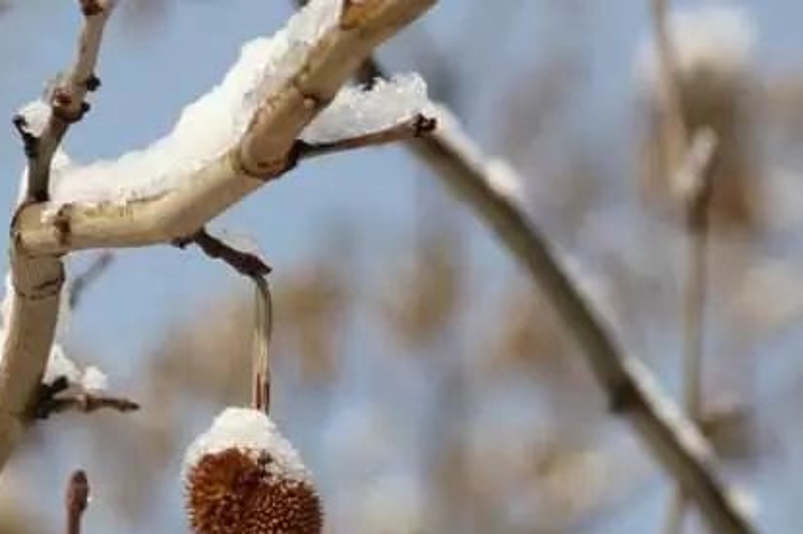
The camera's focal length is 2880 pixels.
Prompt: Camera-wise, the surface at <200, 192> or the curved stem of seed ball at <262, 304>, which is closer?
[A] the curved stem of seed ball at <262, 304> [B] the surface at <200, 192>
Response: B

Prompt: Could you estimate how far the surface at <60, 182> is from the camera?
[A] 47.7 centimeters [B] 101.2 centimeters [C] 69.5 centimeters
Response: A

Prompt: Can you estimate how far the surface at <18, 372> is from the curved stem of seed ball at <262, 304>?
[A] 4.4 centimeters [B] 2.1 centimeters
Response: A

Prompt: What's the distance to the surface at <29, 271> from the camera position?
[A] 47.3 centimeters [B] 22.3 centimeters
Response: A

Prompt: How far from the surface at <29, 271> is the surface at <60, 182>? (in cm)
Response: 1.6 centimeters

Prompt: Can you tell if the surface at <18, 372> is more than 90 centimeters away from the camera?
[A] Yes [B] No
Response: B

